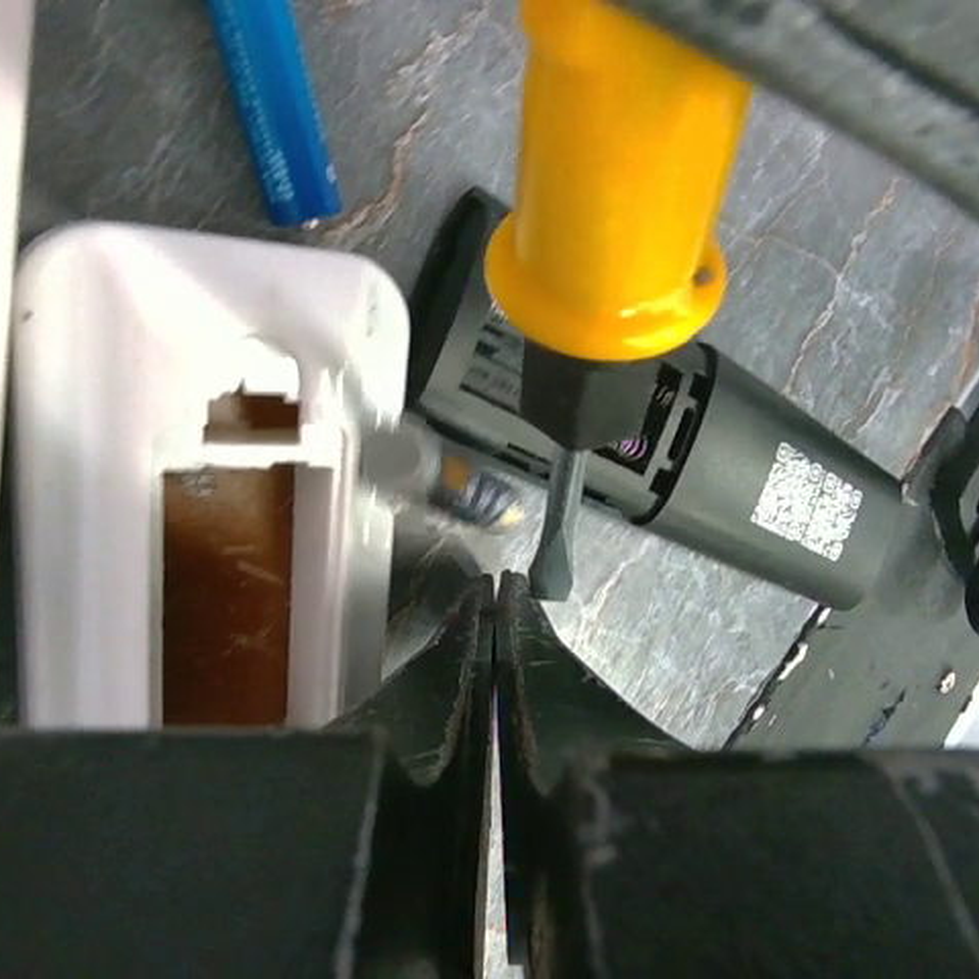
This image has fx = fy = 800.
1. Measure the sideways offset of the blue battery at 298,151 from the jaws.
Best guess: 0.025 meters left.
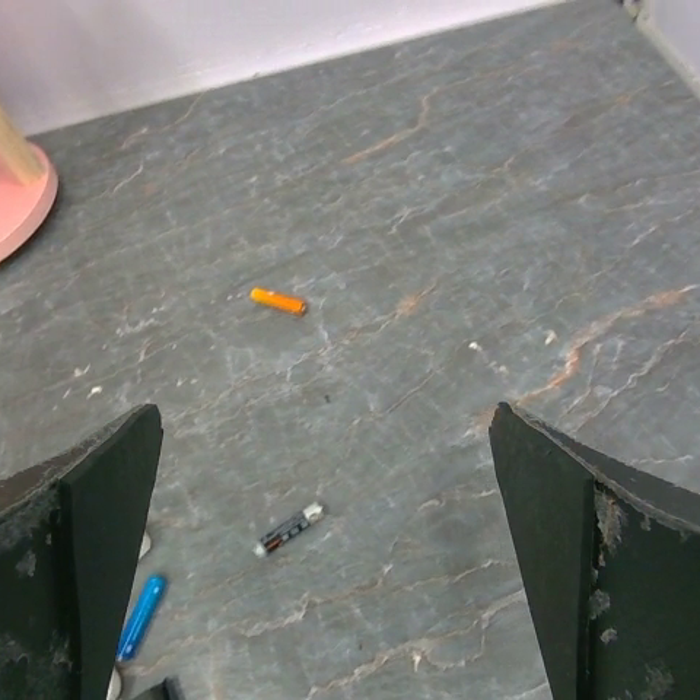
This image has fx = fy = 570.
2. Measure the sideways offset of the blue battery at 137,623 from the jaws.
Best guess: 0.105 meters left.
